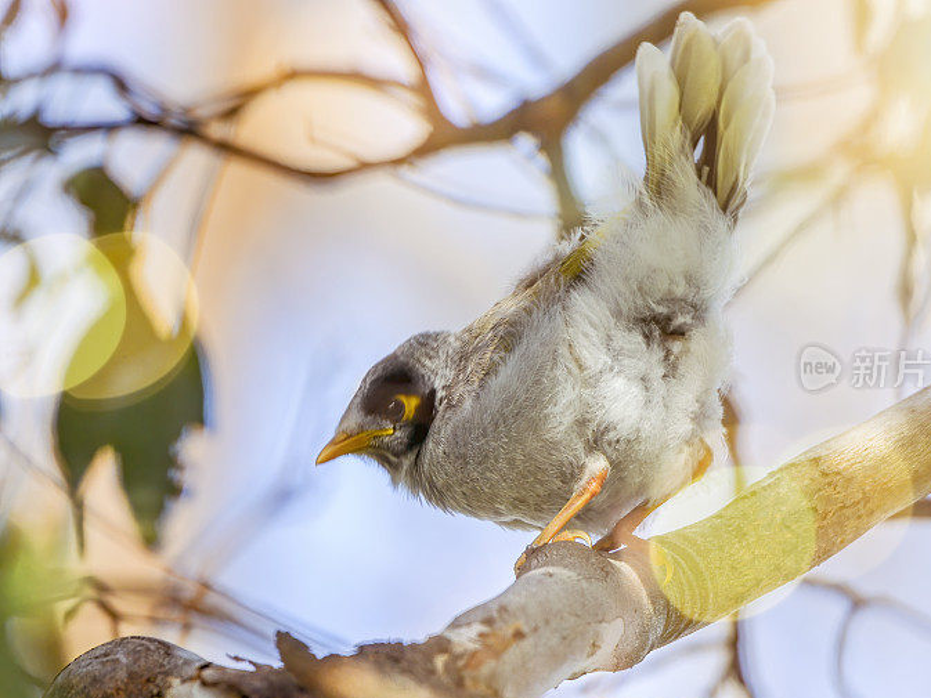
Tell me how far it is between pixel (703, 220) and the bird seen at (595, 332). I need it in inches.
1.8in.

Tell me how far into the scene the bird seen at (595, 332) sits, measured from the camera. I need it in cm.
36.0cm.

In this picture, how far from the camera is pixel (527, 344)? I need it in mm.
365mm.

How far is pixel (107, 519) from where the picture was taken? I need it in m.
0.348m.

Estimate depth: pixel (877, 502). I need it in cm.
34.4cm.

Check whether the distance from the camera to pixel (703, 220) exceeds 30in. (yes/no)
No.

